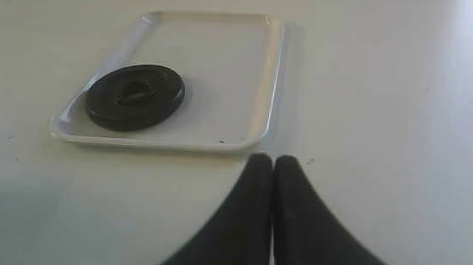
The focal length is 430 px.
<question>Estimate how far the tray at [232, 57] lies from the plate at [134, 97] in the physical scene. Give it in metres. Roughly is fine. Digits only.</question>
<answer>0.12</answer>
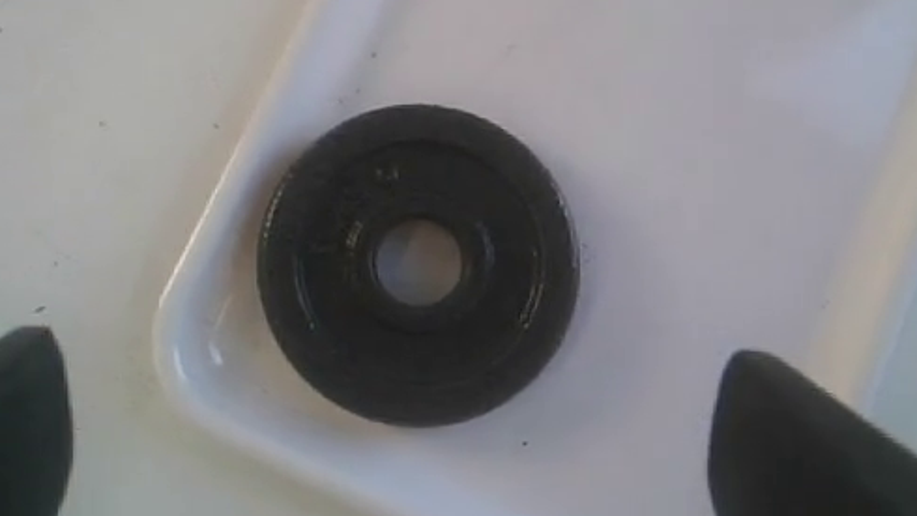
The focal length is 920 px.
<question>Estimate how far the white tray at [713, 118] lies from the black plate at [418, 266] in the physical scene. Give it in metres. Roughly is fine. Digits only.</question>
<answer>0.10</answer>
